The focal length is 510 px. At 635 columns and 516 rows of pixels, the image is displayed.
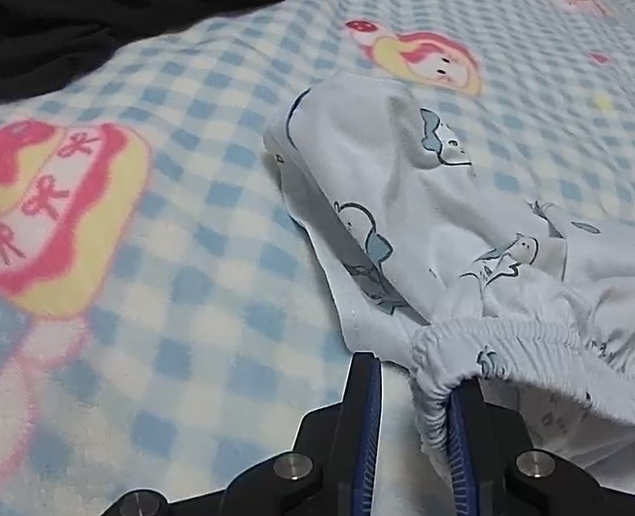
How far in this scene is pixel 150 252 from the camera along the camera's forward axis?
188mm

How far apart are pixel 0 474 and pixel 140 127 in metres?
0.173

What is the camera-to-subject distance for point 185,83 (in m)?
0.268

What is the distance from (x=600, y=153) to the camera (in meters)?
0.342

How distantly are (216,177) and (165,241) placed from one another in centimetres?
4.5

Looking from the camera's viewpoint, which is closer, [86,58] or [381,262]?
[381,262]

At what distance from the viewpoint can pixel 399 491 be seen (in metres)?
0.143

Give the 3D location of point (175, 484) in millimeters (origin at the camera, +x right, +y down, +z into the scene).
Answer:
(-44, 67, 136)

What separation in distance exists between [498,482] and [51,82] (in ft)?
0.995

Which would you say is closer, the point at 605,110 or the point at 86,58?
the point at 86,58

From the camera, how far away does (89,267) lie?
17.7cm

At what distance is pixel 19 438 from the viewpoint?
0.118m

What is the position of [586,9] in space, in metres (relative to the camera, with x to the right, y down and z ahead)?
(0.434, -0.418, 0.681)

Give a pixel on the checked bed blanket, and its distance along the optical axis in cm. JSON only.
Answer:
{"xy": [188, 88], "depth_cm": 26.5}

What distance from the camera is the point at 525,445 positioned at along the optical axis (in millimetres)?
82

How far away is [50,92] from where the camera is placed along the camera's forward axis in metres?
0.262

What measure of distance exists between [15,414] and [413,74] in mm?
333

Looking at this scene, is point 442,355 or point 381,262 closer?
point 442,355
